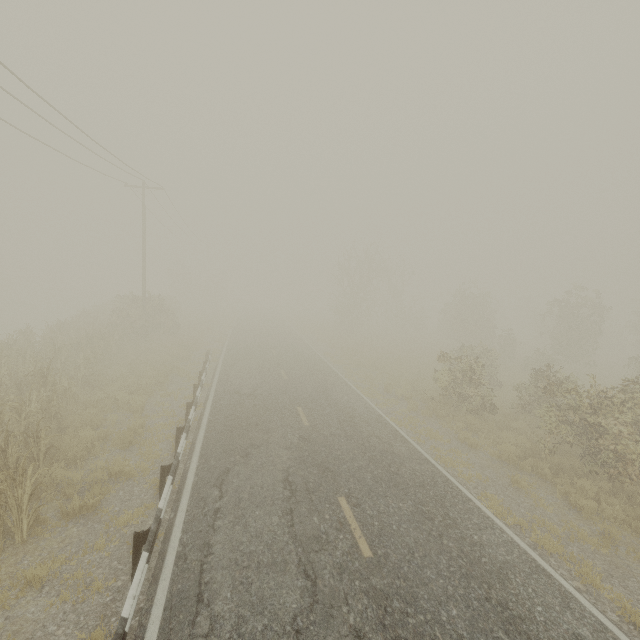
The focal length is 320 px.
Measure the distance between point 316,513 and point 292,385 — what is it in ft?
30.5

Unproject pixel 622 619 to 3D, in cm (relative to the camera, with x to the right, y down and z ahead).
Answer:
(534, 528, 564)

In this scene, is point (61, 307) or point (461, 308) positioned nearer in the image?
point (461, 308)

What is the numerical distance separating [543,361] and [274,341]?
21944 mm

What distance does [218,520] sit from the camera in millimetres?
6824

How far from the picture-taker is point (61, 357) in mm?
15219

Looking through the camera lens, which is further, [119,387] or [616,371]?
[616,371]

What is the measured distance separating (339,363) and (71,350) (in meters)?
16.3

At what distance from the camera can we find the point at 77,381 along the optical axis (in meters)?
14.0

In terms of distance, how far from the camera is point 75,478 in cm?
730

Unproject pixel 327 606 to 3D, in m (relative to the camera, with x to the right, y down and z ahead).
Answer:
(0.12, 4.58, 5.12)

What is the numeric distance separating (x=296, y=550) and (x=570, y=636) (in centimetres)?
458

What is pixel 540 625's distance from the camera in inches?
204

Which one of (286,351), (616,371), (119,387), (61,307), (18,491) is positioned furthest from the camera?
(61,307)

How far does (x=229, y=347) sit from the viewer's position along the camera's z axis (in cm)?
2475

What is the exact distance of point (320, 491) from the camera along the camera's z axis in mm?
8000

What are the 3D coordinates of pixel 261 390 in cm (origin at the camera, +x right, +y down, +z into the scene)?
(-278, 335, 1520)

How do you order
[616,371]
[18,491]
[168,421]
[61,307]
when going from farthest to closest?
[61,307] → [616,371] → [168,421] → [18,491]

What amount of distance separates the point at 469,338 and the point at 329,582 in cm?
3261

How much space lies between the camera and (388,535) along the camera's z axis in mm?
6746

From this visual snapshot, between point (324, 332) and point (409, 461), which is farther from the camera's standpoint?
point (324, 332)
